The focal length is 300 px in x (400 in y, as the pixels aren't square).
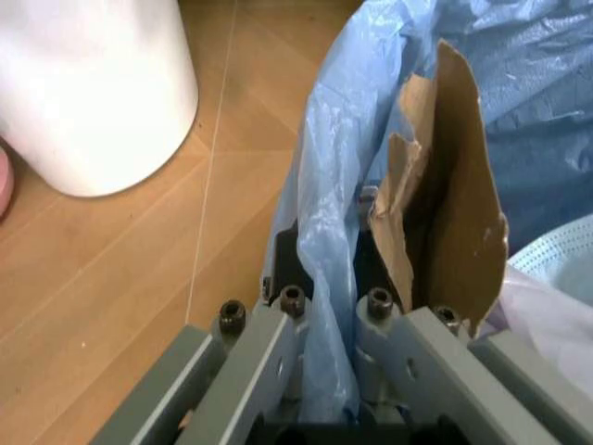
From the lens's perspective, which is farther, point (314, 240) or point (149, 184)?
point (149, 184)

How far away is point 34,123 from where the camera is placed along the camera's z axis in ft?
1.412

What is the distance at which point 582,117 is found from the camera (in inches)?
6.24

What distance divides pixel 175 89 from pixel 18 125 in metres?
0.229

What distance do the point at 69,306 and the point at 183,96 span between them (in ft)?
1.075

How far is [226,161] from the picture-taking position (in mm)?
574

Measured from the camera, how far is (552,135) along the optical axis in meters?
0.168

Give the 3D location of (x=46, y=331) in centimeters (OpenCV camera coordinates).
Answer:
(-37.5, 12.3, 45.4)

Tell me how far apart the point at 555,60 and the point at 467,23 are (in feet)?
0.183

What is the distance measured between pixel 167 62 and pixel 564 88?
20.26 inches

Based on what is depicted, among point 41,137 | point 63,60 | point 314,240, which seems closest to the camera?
point 314,240

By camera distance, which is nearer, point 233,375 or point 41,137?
point 233,375

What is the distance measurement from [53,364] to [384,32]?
54.2 cm

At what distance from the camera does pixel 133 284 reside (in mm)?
478

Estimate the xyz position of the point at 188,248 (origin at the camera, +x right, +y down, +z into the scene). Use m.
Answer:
(-0.174, 0.032, 0.500)

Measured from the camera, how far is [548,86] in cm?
15.4

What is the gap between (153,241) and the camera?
1.668ft

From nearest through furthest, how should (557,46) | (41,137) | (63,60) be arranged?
1. (557,46)
2. (63,60)
3. (41,137)

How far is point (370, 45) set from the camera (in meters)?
0.108

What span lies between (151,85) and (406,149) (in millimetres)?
484

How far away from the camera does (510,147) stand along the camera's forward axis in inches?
6.82

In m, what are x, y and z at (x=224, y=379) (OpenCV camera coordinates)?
(-0.016, 0.028, 0.071)

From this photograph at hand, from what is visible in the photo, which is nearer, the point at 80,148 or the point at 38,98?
the point at 38,98
